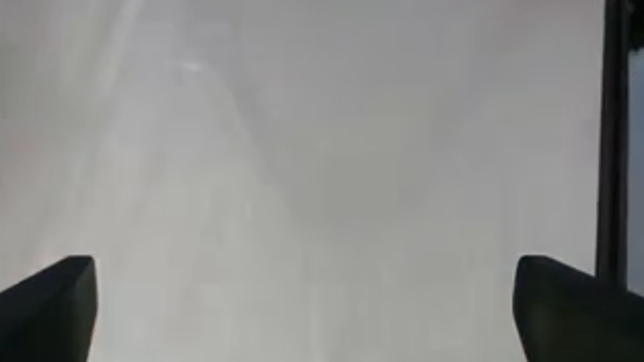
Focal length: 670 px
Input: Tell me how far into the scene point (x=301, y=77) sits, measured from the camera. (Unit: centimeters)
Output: 49.9
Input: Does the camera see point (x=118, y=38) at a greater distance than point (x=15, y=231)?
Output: Yep.
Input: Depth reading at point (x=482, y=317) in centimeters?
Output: 45.3
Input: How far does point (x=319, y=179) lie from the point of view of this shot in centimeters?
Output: 47.0
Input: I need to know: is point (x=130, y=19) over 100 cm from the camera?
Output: Nope.
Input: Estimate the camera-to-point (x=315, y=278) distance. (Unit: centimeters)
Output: 44.3
